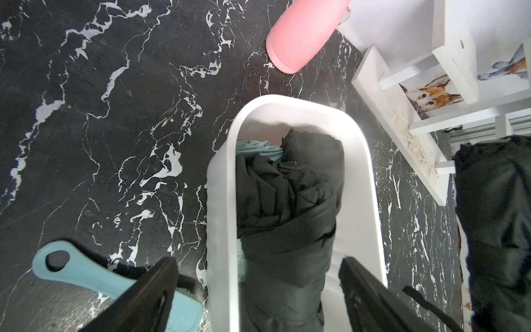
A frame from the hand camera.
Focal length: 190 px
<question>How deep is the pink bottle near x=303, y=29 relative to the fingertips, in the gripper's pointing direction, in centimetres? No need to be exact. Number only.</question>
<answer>26</answer>
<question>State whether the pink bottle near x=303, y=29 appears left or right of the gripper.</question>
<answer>right</answer>
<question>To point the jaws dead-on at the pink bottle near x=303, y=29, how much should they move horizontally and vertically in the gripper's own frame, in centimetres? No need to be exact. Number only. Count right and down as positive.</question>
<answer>(6, -13)</answer>
